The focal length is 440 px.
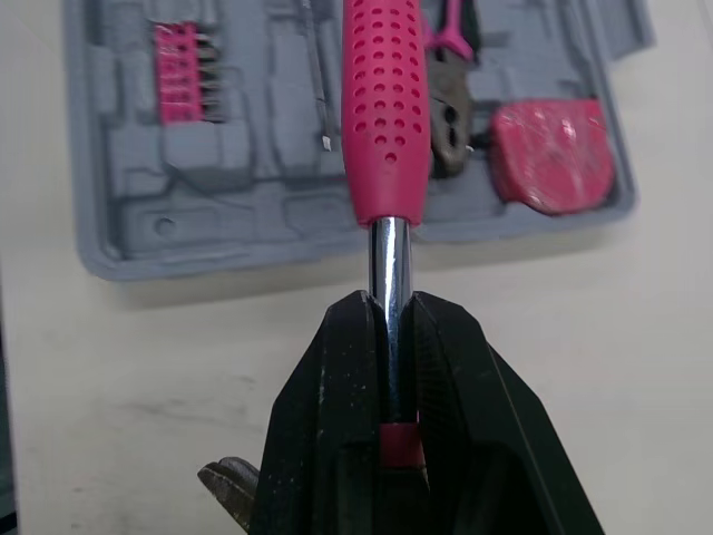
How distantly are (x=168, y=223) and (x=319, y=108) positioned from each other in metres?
0.08

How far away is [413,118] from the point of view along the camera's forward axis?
103 millimetres

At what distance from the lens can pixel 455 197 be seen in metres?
0.20

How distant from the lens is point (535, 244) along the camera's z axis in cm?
21.1

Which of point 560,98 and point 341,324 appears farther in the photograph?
point 560,98

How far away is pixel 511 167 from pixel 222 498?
174 mm

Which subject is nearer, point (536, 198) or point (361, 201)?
point (361, 201)

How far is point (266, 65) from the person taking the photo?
19.5cm

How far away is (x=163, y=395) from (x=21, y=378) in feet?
0.18

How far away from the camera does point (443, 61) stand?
8.08 inches

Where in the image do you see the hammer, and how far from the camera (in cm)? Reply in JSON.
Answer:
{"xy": [387, 112], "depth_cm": 10.1}

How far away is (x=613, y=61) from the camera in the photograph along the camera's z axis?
0.21 metres

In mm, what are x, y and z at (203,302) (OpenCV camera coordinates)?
(-65, 13, 182)

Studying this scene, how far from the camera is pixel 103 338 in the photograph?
0.17 metres

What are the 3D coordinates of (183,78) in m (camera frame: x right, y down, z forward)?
(-0.074, -0.081, 0.182)

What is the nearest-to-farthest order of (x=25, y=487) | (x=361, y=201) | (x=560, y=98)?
(x=361, y=201) < (x=25, y=487) < (x=560, y=98)

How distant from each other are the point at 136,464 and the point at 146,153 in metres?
0.12

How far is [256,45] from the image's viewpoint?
0.20m
